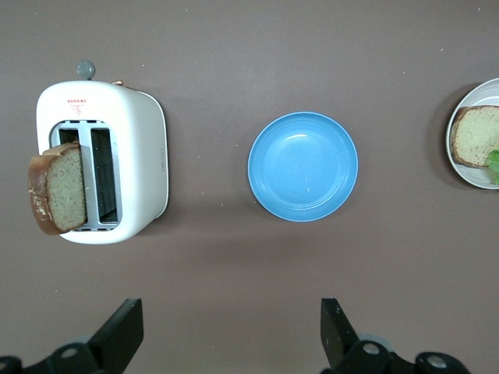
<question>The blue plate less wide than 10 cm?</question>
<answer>No.</answer>
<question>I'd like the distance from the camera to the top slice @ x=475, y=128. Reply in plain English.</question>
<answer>The range from the camera to the top slice @ x=475, y=128 is 53.4 cm.</answer>
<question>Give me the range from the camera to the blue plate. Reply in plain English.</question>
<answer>From the lens, the blue plate is about 55.5 cm away.</answer>
